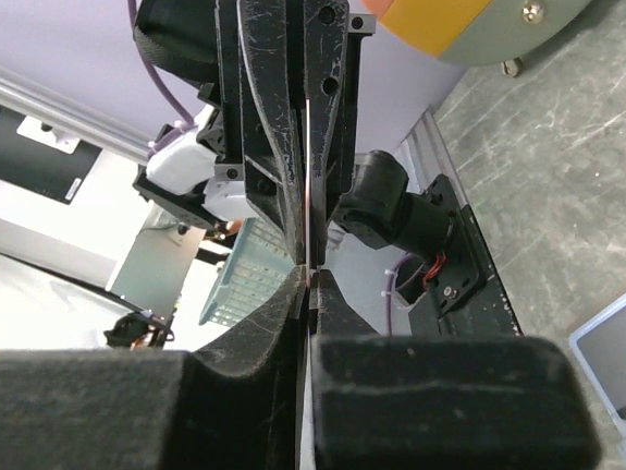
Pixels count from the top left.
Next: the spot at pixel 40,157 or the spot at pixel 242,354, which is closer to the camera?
spot at pixel 242,354
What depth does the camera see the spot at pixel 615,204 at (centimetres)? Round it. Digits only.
30
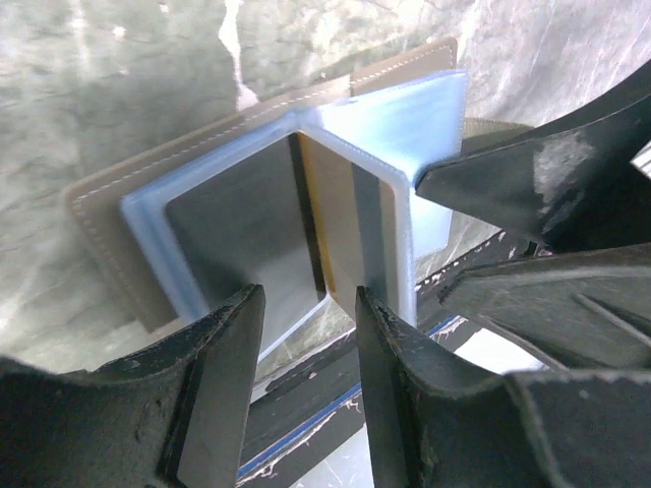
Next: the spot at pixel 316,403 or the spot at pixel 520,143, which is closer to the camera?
spot at pixel 520,143
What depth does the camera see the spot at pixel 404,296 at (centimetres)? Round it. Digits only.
14
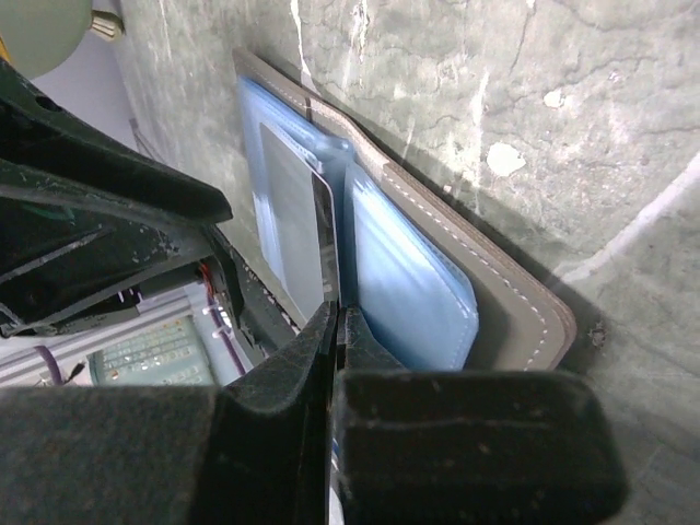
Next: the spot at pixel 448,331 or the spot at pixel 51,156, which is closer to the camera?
spot at pixel 448,331
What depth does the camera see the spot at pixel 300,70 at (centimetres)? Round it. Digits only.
14
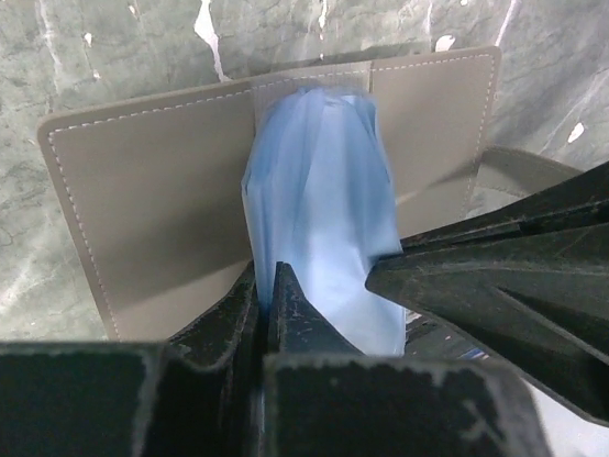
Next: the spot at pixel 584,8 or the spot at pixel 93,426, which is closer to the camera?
spot at pixel 93,426
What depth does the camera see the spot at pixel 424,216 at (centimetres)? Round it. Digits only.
20
